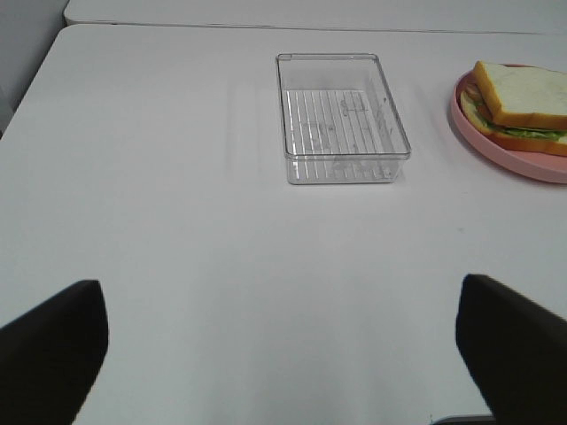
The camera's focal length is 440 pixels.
The scene depth at the surface at (79, 13) is 27 inches.
The straight-line distance between the surface at (224, 121) and the surface at (46, 195) is 8 inches.
Taking depth into account, the surface at (79, 13) and the surface at (200, 68) are 10 inches apart.
Checking the surface at (393, 306) against the surface at (83, 351), the one with less depth is the surface at (83, 351).
